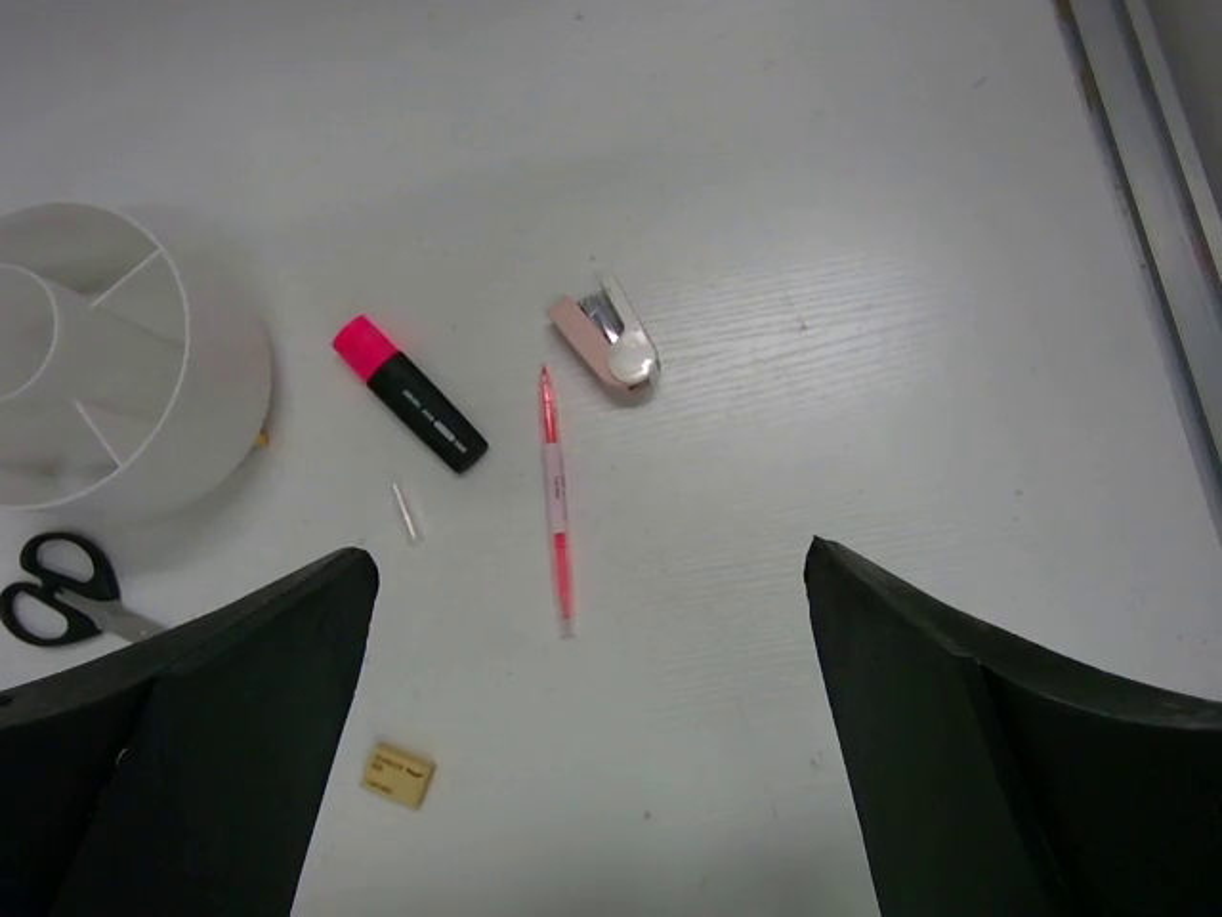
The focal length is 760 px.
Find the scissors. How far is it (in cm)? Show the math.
Location: (86, 602)
Edges: (75, 533), (83, 640)
Apparent span = √((83 − 75)² + (640 − 533)²) = 107 px
Physical span ≈ 6.0 cm
Depth = focal length × physical span / apparent span = 760 × 6.0 / 107 = 42.6 cm
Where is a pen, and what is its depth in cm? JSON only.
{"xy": [554, 463], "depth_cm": 40.9}
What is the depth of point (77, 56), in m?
0.477
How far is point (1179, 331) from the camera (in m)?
0.395
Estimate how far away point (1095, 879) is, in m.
0.064
